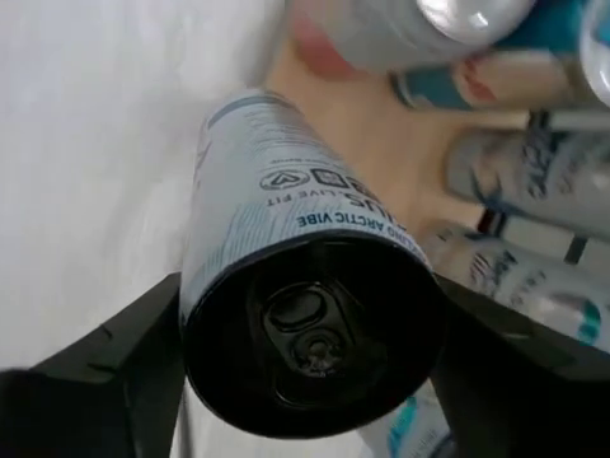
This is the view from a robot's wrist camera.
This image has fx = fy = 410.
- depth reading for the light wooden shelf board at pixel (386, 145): 299 mm
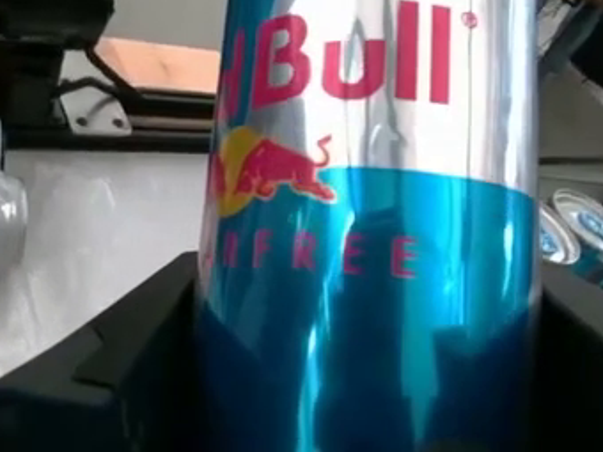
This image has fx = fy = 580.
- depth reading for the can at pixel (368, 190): 73 mm
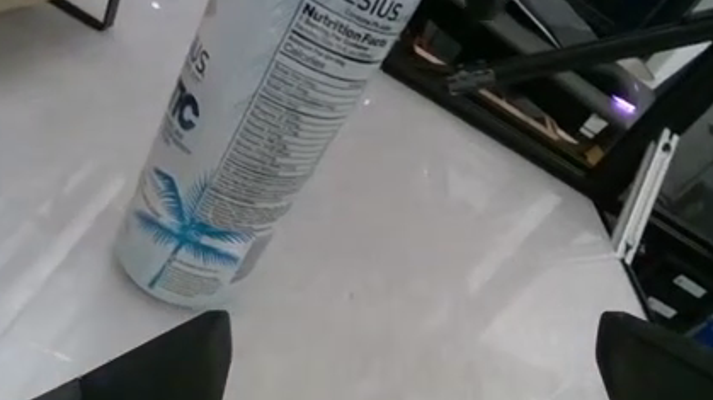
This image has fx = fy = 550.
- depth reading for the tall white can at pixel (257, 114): 166 mm
